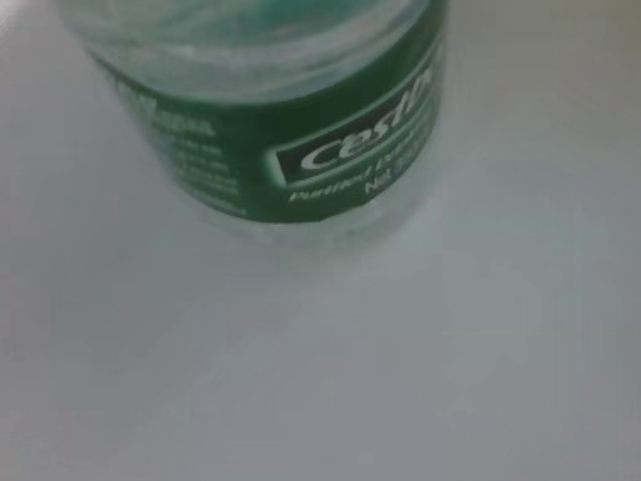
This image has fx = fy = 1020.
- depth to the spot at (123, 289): 0.218 m.
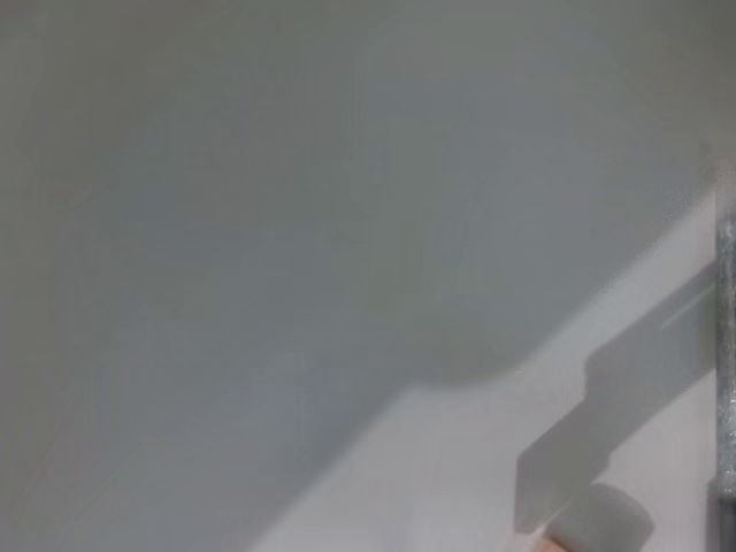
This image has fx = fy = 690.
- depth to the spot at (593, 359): 0.208 m.
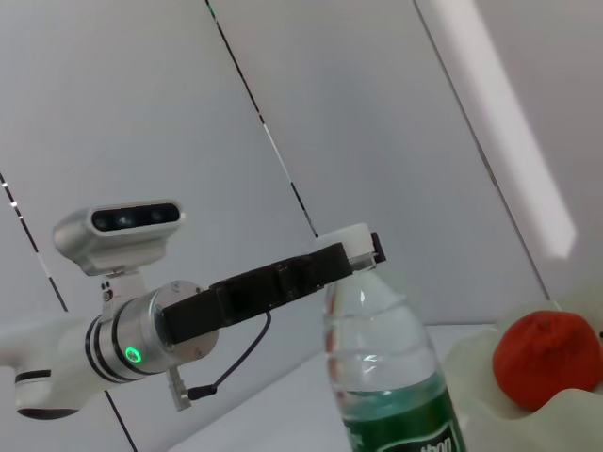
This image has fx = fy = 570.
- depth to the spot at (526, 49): 0.561 m.
